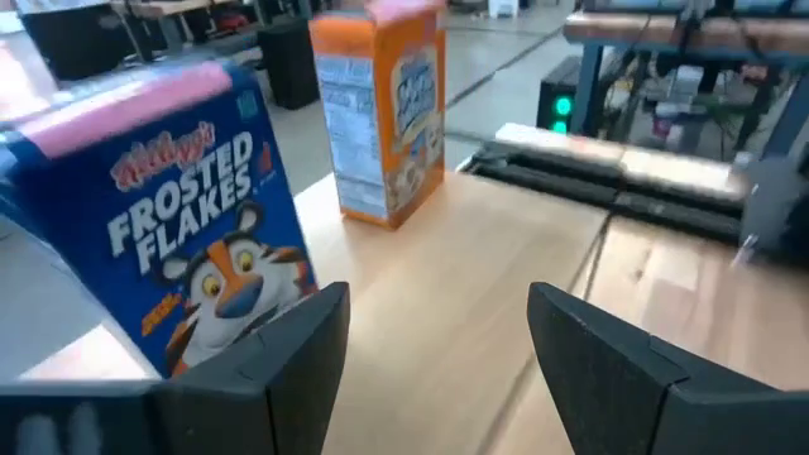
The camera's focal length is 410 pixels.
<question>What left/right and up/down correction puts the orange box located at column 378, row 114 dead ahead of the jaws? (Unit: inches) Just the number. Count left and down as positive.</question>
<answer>(1.0, -1.6)</answer>
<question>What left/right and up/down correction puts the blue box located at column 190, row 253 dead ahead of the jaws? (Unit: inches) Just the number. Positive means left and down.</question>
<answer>(3.2, -0.1)</answer>
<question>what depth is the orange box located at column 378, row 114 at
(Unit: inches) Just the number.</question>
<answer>8.3</answer>
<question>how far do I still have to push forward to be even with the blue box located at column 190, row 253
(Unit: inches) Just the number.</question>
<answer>1.0</answer>
